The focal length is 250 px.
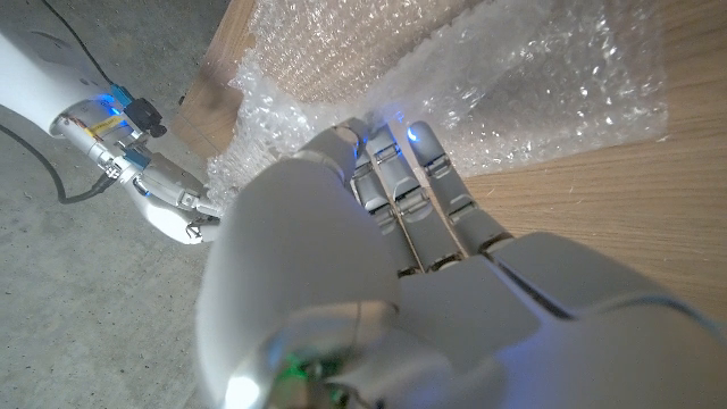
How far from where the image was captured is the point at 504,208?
0.282m

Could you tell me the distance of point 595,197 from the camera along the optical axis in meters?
0.217

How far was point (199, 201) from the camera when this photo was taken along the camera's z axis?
37.3cm

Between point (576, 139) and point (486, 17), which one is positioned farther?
point (576, 139)

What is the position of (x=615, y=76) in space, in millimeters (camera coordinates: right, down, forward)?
(157, -75, 154)

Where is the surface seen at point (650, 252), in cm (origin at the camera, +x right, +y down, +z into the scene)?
(26.4, 3.4, 22.9)

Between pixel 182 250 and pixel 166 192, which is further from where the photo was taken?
pixel 182 250

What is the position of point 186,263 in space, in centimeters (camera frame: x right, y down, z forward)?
(-63.1, 17.5, 93.2)

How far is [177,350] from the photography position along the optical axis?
3.011 feet

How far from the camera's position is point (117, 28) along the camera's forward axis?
742 millimetres

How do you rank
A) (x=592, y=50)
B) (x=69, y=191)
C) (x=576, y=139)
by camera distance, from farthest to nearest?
1. (x=69, y=191)
2. (x=576, y=139)
3. (x=592, y=50)

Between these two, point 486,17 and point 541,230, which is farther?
point 541,230

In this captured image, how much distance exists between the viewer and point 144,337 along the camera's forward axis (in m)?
0.858

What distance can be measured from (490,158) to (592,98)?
3.30 inches

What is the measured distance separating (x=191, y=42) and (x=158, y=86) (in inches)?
7.31

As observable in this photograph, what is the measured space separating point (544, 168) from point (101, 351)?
120.2cm

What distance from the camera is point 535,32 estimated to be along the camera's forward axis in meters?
0.158

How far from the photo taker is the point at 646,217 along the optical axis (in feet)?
0.681

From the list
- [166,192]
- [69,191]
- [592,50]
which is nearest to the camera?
[592,50]

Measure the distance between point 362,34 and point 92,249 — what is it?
3.289ft

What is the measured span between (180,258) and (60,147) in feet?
1.397

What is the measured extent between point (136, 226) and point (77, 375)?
428mm

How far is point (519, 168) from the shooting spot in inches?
9.27
